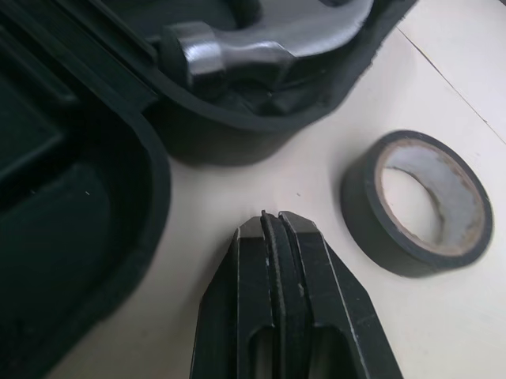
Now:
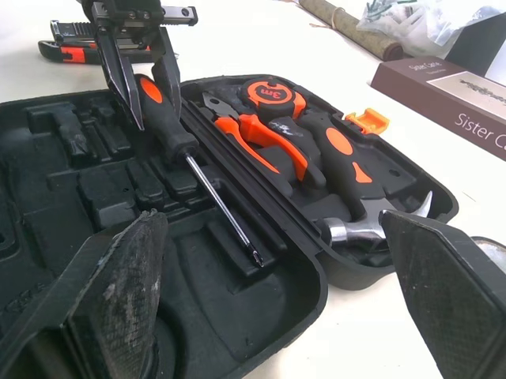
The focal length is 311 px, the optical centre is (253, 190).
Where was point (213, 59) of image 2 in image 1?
out of view
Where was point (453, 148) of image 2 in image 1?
out of view
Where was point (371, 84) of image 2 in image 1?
out of view
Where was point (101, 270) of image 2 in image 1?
on the gripper
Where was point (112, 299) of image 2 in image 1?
on the gripper
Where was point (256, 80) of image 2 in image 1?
out of view
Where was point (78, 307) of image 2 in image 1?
on the gripper
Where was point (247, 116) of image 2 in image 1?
out of view
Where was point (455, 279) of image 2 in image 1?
on the gripper
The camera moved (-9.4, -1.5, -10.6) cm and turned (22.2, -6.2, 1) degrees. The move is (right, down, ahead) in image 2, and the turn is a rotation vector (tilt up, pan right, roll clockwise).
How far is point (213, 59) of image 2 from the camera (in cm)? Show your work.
In image 1: out of view, so can't triangulate
Depth ≈ 44.5 cm
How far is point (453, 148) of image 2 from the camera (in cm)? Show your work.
In image 1: out of view, so can't triangulate
Depth ≈ 36.8 cm
